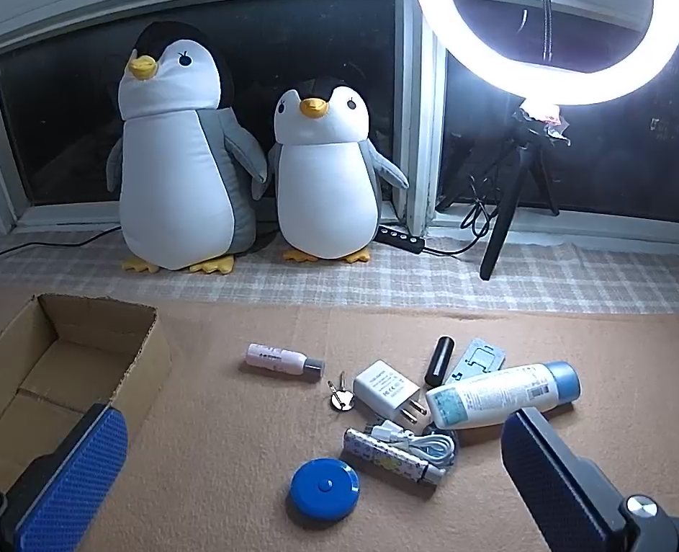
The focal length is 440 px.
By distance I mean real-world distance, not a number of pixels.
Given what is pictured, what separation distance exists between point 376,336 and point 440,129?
10.58 inches

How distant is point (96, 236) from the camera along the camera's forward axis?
1.998 ft

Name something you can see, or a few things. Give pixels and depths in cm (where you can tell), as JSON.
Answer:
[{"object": "cardboard box", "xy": [36, 392], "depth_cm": 35.5}, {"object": "coiled white cable", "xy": [432, 442]}, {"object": "white bottle", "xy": [501, 395], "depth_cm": 33.8}]

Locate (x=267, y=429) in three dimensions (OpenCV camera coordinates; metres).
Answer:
(-0.059, 0.128, 0.352)

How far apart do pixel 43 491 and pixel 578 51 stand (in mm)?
633

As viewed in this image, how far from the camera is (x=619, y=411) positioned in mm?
349

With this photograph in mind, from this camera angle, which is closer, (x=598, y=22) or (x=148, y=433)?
(x=148, y=433)

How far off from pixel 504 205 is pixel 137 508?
482 mm

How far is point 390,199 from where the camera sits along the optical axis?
0.626 metres

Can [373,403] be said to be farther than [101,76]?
No

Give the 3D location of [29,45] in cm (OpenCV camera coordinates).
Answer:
(-46.6, -35.8, 48.8)

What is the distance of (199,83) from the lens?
440mm

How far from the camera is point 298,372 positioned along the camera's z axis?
1.295ft

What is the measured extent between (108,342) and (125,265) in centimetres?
15.9

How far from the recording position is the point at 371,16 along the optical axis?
1.560 ft

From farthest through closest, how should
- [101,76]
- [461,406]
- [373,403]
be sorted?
[101,76] → [373,403] → [461,406]

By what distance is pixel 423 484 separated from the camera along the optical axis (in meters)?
0.309

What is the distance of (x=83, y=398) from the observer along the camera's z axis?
356mm
